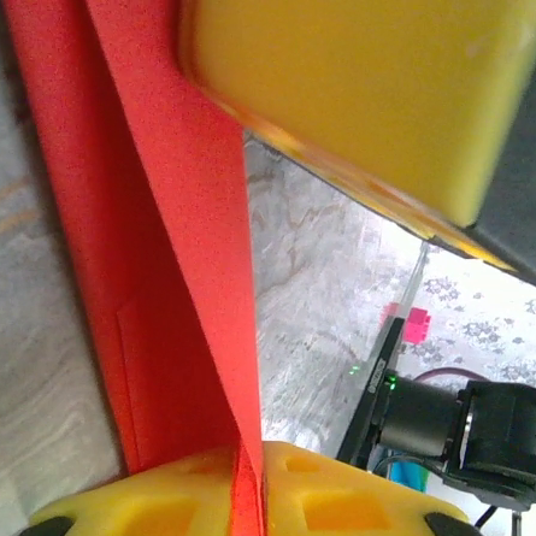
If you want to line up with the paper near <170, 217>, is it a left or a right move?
left
